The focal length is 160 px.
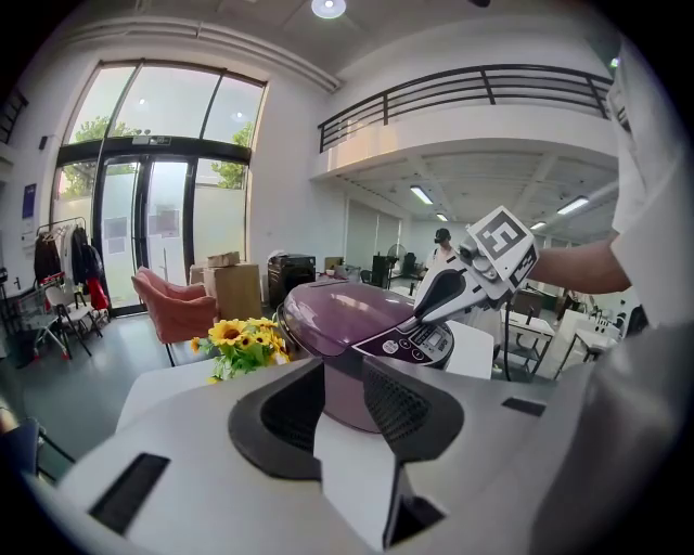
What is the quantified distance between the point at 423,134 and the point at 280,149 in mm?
2424

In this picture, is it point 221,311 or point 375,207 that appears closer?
point 221,311

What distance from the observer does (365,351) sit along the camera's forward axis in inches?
7.29

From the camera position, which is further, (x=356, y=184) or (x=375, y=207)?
(x=375, y=207)

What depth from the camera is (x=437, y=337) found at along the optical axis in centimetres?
22.0

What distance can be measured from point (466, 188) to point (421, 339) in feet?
14.24

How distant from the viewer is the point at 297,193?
2.97m

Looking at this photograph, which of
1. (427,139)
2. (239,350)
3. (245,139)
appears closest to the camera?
(239,350)

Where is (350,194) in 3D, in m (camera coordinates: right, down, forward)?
(0.233, -2.185, 4.012)

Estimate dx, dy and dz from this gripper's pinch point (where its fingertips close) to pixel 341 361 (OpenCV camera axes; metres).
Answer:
(-0.009, 0.054, 0.086)

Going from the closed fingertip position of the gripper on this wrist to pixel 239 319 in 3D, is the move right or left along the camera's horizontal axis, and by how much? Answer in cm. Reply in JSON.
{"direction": "left", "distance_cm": 119.5}

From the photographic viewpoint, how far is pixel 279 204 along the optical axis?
9.076 feet

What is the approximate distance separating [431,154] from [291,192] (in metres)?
2.53

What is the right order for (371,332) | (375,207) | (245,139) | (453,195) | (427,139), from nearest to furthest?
(371,332) → (427,139) → (245,139) → (453,195) → (375,207)

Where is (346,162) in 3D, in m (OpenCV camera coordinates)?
(0.076, -1.907, 2.365)

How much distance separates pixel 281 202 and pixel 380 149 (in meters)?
1.91

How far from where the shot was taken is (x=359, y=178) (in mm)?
3556

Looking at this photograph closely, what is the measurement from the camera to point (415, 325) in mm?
234

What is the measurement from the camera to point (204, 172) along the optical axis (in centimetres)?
192.5

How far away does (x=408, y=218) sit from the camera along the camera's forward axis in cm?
541.0

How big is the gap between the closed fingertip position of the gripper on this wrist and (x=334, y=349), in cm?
10.3

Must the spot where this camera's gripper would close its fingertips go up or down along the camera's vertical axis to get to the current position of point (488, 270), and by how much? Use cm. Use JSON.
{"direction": "up", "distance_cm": 6.3}

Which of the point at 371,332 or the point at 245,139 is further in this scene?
the point at 245,139

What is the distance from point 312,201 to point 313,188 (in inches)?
11.22

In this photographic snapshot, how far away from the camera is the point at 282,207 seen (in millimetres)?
2829

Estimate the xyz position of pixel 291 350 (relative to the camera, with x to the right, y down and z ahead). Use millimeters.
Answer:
(-95, 137, 287)

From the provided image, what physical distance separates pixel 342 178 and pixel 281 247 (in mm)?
2277
